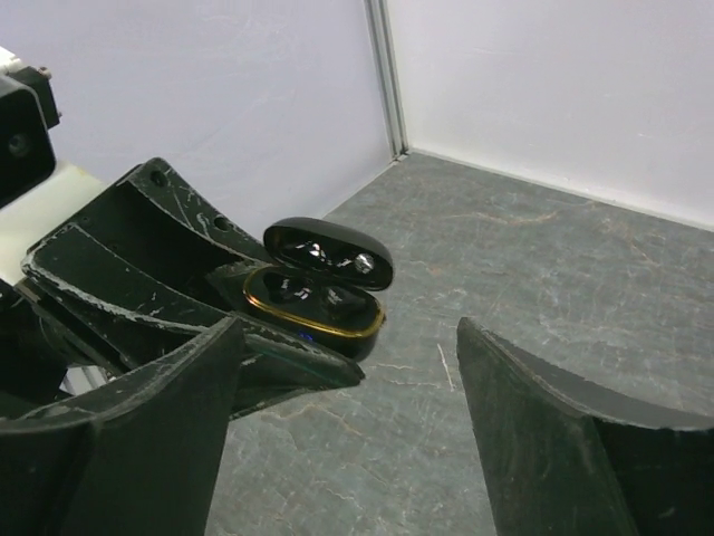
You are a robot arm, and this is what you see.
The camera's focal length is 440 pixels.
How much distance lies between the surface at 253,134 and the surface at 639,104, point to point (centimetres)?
About 58.0cm.
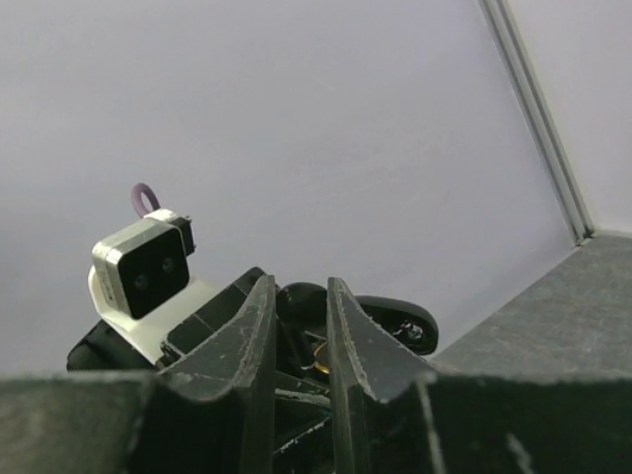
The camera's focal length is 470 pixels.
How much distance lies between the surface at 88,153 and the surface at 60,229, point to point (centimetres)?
About 11.2cm.
